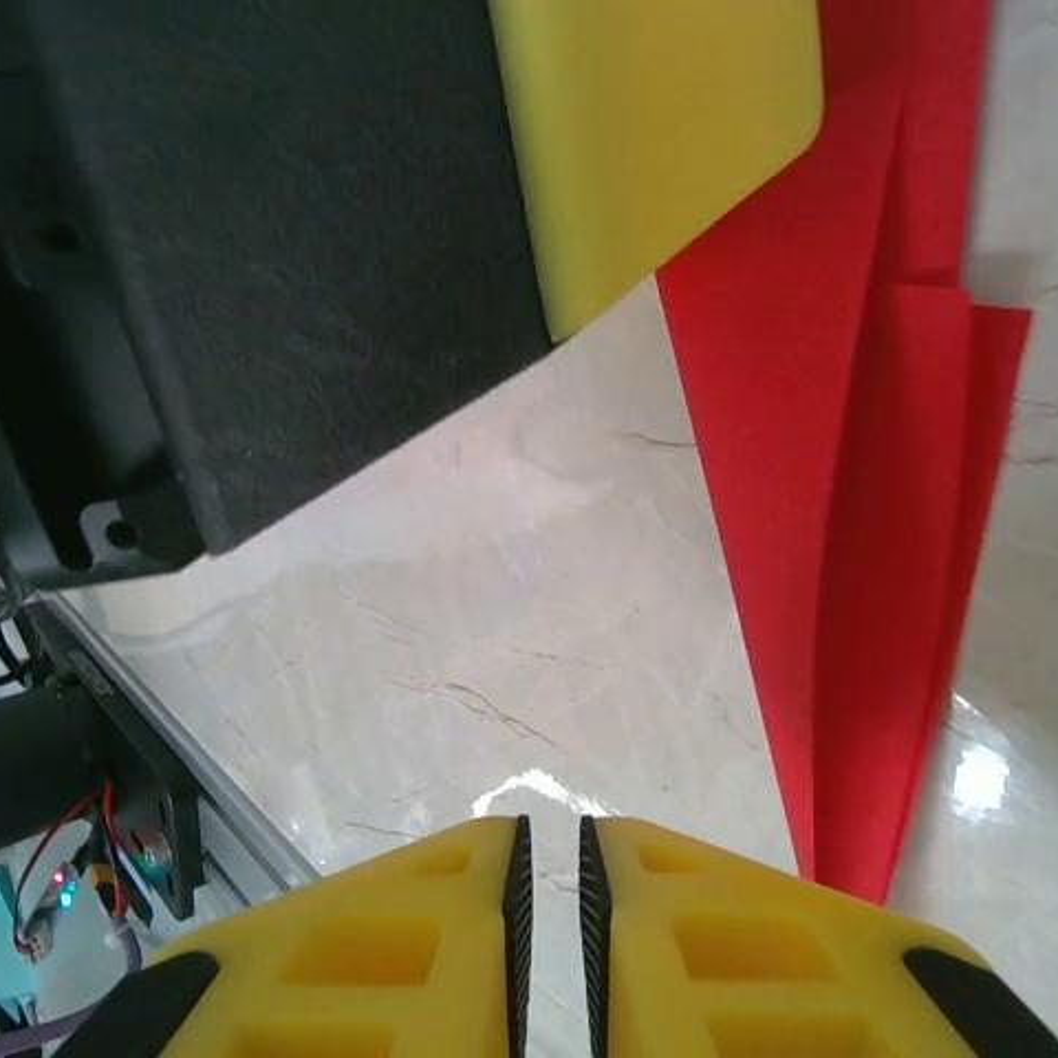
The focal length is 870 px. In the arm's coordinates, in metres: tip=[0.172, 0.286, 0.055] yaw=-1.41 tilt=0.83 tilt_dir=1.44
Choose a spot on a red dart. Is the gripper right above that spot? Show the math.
Red dart: at (860, 552)
Spot straight below the gripper: (783, 725)
Error right in the image ≈ 0.010 m
Error up in the image ≈ 0.028 m
Image right, in the arm's axes = (cos(yaw), sin(yaw)) = (cos(-1.41), sin(-1.41)) = (0.160, -0.987)
Image up, in the arm's axes = (-sin(yaw), cos(yaw)) = (0.987, 0.160)
Move = error right × image right + error up × image up = 0.010 × (0.160, -0.987) + 0.028 × (0.987, 0.160) = (0.029, -0.005) m
Goal = tip + move = (0.172, 0.286) + (0.029, -0.005) = (0.201, 0.281) m
Distance to move = √(0.029² + (-0.005)²) = 0.029 m
Lined up (within 0.02 m)? 0.029 ≥ 0.02, so no
